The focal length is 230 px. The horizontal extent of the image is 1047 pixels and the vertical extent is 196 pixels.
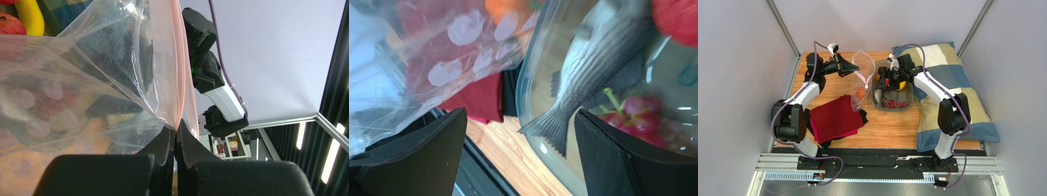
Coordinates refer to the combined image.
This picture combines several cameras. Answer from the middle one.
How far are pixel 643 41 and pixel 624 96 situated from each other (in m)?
0.069

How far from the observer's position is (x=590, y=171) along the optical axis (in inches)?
4.63

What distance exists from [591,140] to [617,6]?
0.134 m

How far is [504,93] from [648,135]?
8.05 inches

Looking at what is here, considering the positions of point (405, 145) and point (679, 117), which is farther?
point (679, 117)

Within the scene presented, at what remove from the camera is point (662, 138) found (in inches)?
9.45

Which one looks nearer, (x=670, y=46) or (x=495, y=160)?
(x=670, y=46)

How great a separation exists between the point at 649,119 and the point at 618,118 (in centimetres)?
2.8

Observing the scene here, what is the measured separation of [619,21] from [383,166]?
0.199 m

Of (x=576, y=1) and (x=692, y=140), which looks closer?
(x=692, y=140)

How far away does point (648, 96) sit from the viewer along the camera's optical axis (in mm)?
238

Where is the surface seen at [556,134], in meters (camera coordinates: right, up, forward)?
(0.036, -0.039, 0.249)

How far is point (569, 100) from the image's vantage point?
9.19 inches

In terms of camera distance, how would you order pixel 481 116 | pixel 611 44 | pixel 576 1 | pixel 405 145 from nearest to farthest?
pixel 405 145 < pixel 611 44 < pixel 576 1 < pixel 481 116

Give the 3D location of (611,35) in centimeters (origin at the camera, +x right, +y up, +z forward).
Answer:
(7.8, 5.5, 20.1)

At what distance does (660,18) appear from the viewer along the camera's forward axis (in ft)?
0.538

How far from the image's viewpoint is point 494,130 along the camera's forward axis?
421 millimetres

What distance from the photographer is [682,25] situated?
0.155 metres

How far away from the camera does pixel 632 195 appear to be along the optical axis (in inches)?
2.92

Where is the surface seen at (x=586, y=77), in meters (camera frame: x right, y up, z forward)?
(0.062, 0.020, 0.224)

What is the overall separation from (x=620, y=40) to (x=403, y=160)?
193 millimetres

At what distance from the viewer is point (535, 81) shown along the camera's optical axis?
1.078ft

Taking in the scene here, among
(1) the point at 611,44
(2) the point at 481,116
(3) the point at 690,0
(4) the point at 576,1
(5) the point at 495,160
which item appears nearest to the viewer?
(3) the point at 690,0
